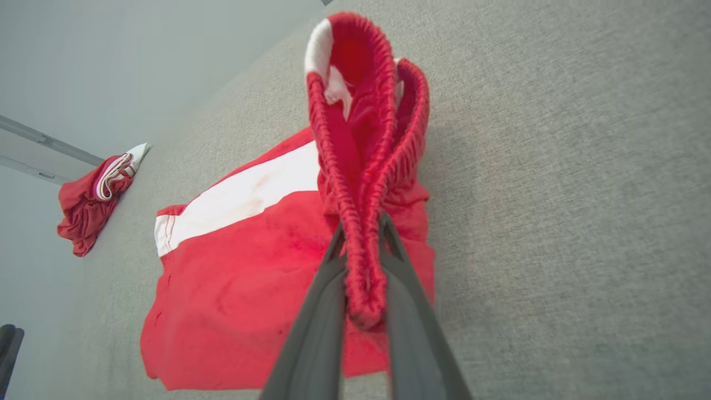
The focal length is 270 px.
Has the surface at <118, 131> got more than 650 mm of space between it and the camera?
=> Yes
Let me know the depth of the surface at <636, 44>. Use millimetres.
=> 126 mm
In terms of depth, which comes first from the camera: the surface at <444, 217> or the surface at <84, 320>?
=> The surface at <444, 217>
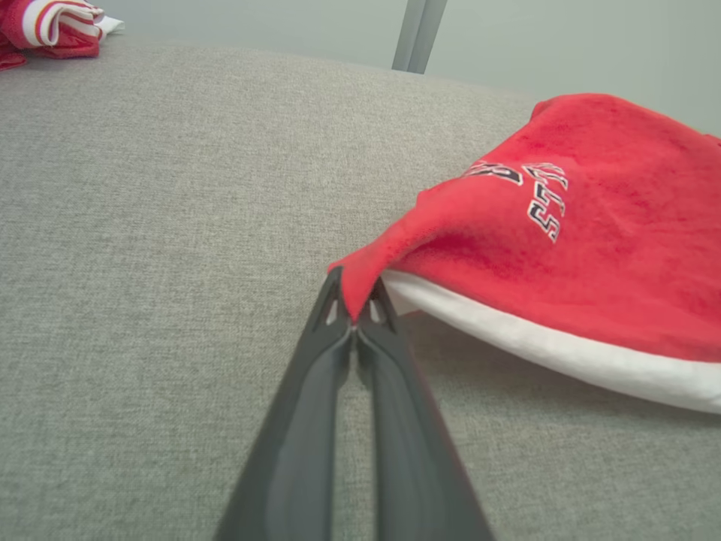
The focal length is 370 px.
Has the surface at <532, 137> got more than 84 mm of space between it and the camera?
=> Yes
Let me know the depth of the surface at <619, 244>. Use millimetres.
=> 180 mm
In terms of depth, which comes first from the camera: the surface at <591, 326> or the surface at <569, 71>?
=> The surface at <591, 326>
